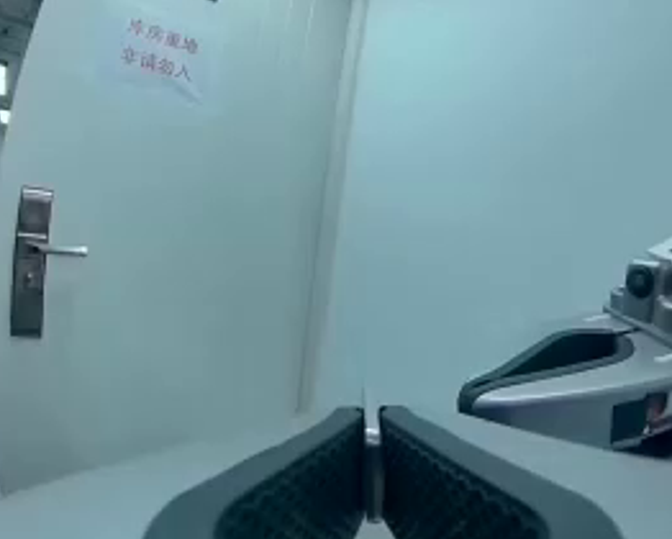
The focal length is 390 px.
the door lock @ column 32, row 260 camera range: 30.8 in
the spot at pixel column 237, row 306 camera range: 44.3 in
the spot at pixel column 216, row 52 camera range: 37.8 in
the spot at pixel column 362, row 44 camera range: 44.0 in
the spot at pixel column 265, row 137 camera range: 43.2 in
